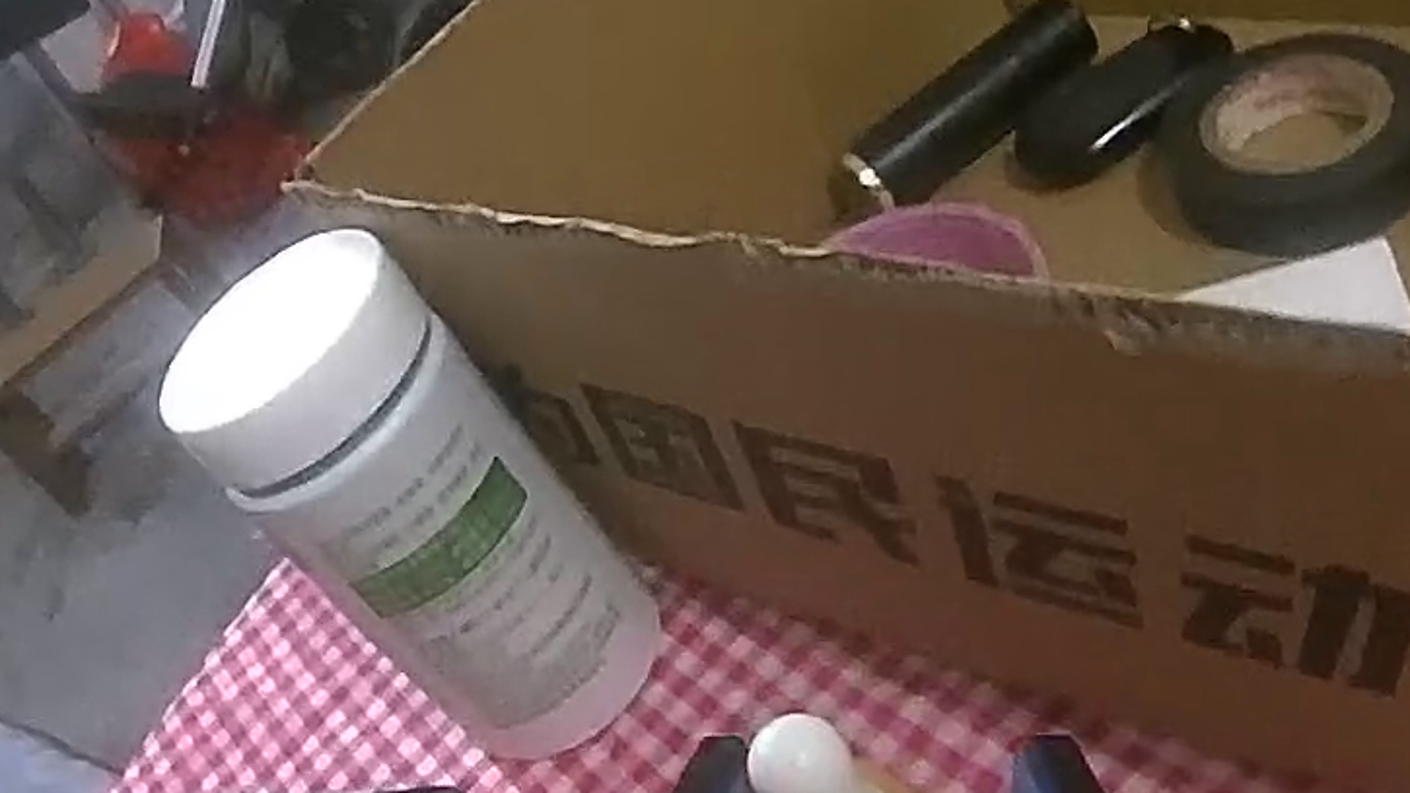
In the real world, how wide is the white canister at x=319, y=393? Report lengths in m.
About 0.045 metres

Say the depth of the black tape roll at x=1261, y=183. Report lengths in m.
About 0.296 metres

